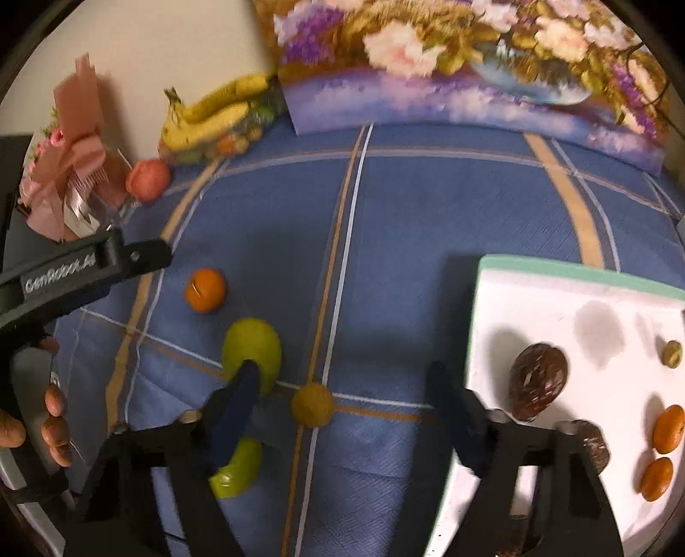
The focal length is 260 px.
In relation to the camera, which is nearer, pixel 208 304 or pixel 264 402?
pixel 264 402

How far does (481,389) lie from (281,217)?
8.13 inches

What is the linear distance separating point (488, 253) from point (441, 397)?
0.116 m

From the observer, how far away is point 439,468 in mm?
117

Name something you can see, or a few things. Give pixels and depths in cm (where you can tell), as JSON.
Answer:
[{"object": "pink wrapped gift", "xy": [73, 172]}, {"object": "orange", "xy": [206, 289], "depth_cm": 18.4}, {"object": "small yellow-brown fruit", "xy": [313, 405], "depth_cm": 13.3}]

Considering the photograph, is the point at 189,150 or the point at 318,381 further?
the point at 189,150

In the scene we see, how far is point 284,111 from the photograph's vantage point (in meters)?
0.344

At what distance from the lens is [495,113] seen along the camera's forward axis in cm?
21.2

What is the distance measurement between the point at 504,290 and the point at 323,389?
0.422 ft

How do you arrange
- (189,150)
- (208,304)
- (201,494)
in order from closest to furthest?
1. (201,494)
2. (208,304)
3. (189,150)

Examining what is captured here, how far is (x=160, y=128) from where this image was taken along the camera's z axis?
1.164 ft

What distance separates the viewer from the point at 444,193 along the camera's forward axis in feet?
0.636

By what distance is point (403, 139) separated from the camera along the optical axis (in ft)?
0.794

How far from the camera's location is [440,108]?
23.1cm

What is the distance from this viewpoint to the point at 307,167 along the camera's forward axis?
0.252 meters

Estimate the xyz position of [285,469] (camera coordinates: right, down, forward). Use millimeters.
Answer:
(-35, 110, 135)

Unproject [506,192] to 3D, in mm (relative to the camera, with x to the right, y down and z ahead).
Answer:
(140, -86, 179)

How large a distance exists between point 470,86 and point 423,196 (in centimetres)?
16.9
